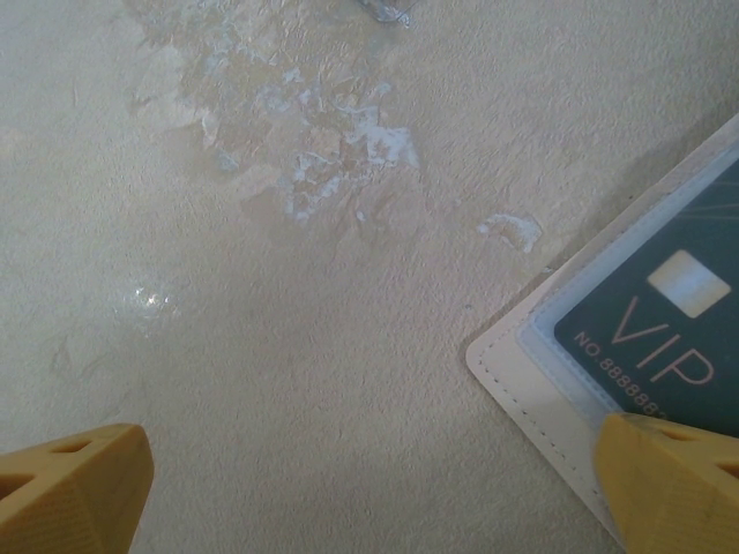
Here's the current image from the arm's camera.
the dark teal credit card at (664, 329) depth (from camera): 0.091 metres
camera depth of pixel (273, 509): 0.115 metres
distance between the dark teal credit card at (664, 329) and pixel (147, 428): 0.135 metres
